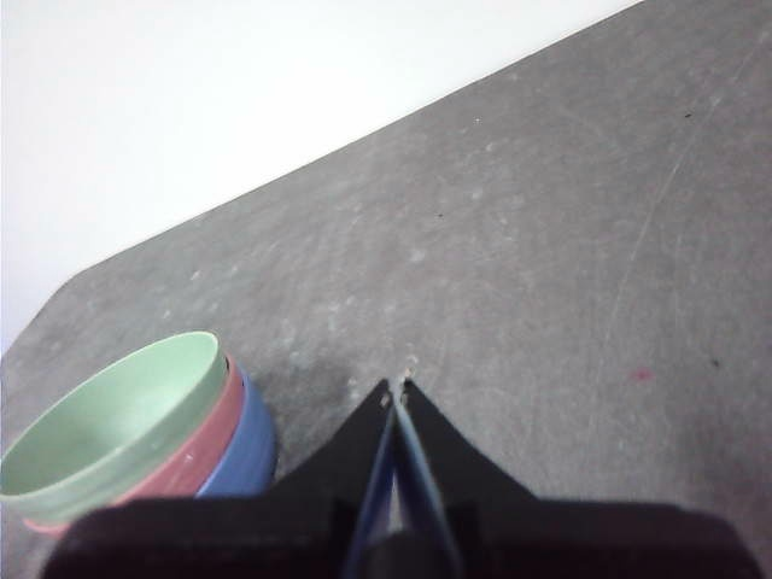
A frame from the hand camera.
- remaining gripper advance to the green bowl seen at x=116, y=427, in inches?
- About 9.2 inches
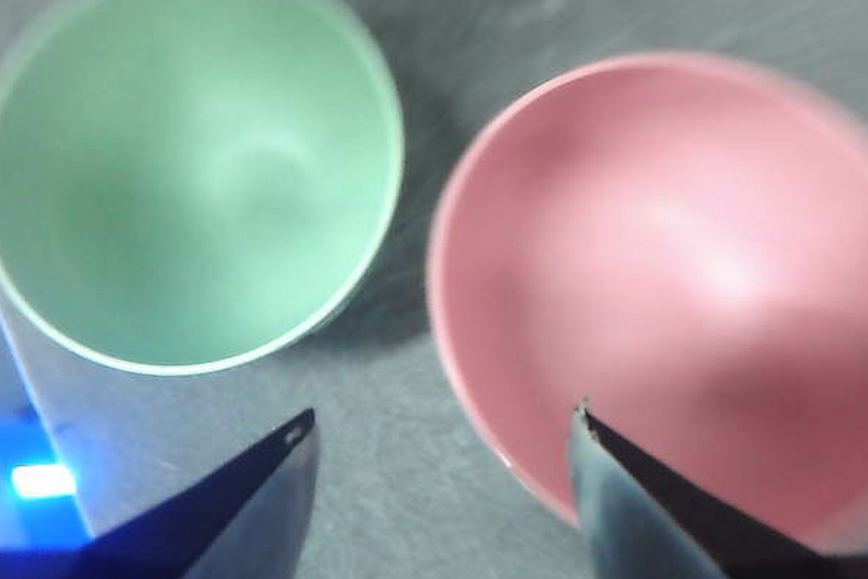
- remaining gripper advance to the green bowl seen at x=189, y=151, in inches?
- About 7.4 inches
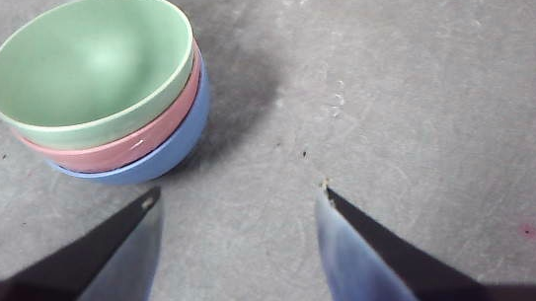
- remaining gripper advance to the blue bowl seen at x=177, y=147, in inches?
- About 7.1 inches
